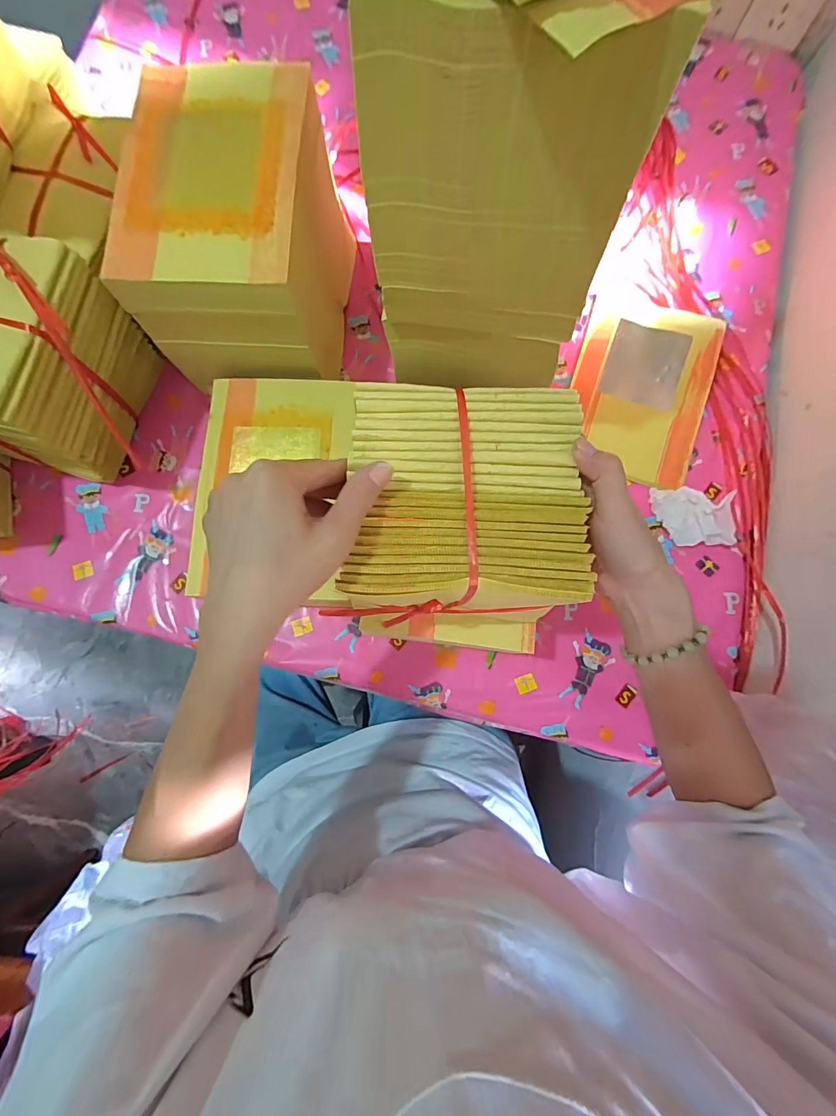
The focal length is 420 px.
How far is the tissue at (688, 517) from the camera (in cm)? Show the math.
Edges: (653, 515), (733, 515)
Actual size ≈ 9.0 cm
Size in the image = 733 - 653 = 80 px
Distance from the camera = focal length · actual size / size in the image = 420 · 9.0 / 80 = 47.2 cm
